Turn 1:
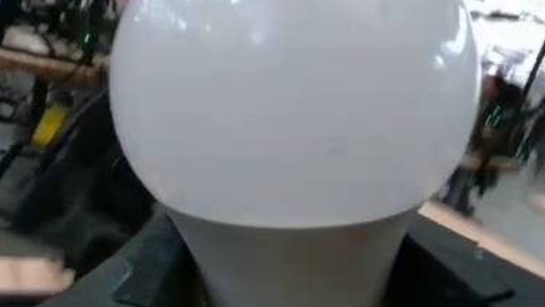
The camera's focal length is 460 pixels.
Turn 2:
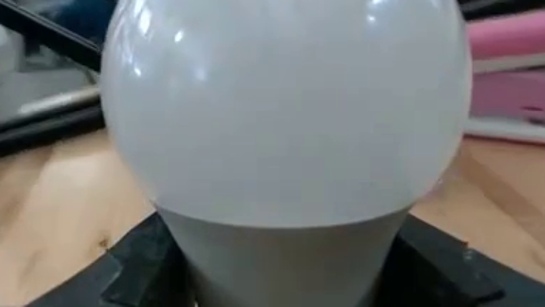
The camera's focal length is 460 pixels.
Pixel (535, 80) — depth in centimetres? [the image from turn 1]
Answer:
383.6 cm
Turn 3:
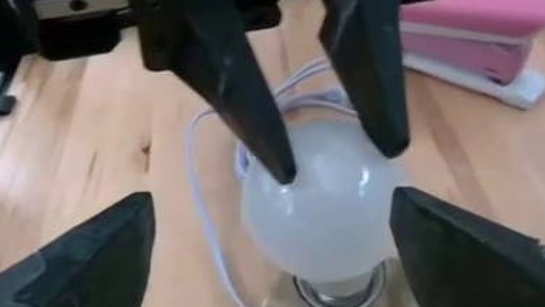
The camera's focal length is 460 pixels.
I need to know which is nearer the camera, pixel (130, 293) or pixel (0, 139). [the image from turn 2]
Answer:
pixel (130, 293)
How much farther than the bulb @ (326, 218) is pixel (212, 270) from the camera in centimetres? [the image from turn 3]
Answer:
14.4 cm
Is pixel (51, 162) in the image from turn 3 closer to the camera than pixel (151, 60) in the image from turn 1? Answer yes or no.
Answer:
no
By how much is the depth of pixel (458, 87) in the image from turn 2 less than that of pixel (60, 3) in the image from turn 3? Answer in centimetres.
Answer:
8.7 cm
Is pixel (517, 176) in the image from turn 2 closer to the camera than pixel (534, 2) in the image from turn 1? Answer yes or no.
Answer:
yes
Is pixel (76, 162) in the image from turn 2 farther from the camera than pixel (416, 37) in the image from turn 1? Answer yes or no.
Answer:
yes
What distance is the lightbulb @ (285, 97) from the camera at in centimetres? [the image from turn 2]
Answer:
5.7 cm
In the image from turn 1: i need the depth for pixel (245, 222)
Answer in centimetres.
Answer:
6.2 cm
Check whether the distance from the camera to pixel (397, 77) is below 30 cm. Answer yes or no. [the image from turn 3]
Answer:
yes
